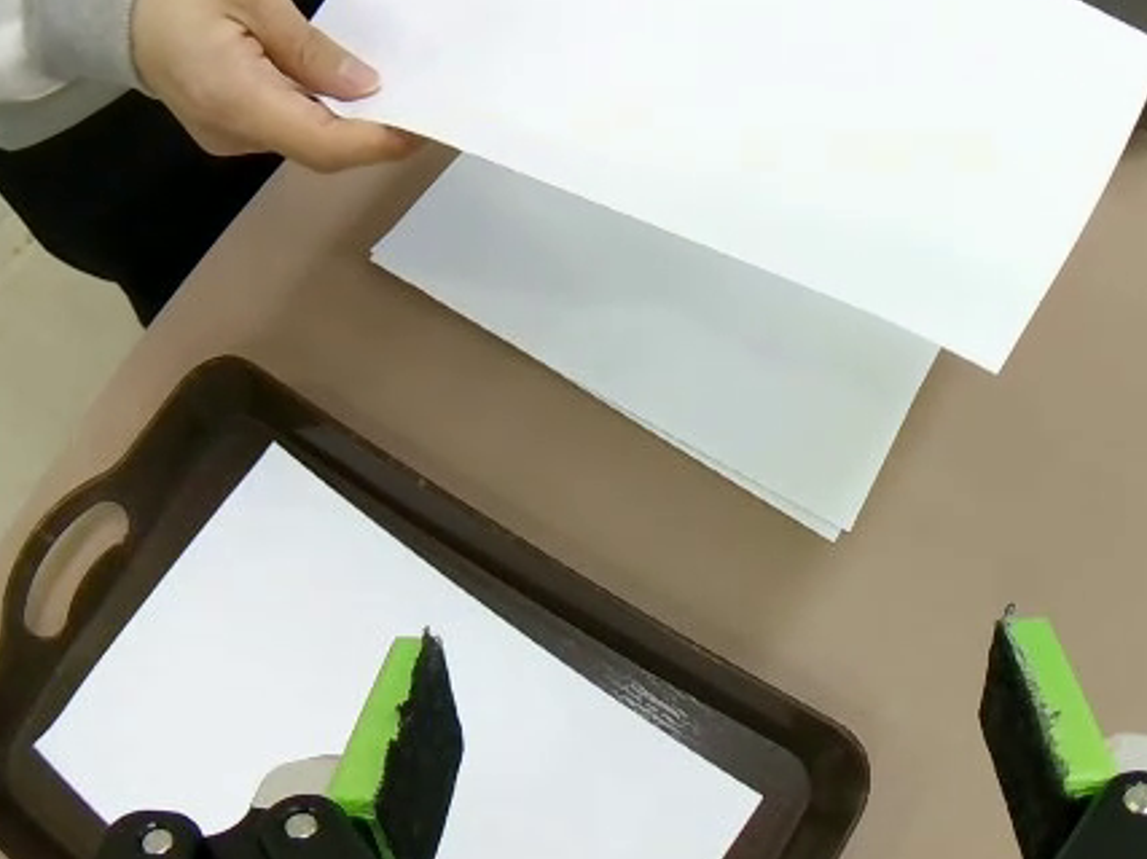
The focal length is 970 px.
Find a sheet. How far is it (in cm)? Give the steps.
Pixel: (783, 385)
Edge pixels: (414, 207), (890, 444)
Size in pixels = sqrt((890 - 414)**2 + (444 - 207)**2) = 532 px
Physical size ~ 29.6 cm
Distance = focal length * physical size / size in pixels = 970 * 29.6 / 532 = 54.0 cm
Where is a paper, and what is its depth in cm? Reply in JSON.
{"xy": [592, 825], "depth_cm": 40.6}
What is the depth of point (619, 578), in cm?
46.1
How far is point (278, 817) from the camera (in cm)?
10.1
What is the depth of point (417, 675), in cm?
13.9
